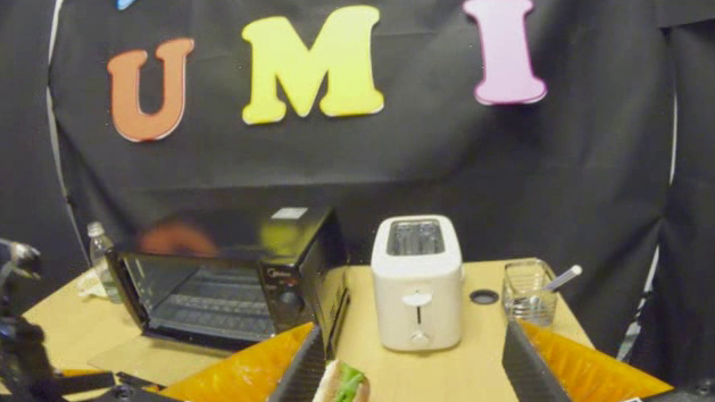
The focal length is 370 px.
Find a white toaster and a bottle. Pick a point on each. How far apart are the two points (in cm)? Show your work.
White toaster: pixel (418, 250), depth ≈ 52.6 cm
Bottle: pixel (100, 242), depth ≈ 47.1 cm
Difference across the image ≈ 54.8 cm
Depth difference = 52.6 − 47.1 = 5.5 cm
Straight-line distance = √(difference across the image² + depth difference²) = √(54.8² + 5.5²) = 55.1 cm
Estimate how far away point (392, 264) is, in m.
0.475
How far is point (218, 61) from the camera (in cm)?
78.7
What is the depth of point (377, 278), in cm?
46.7
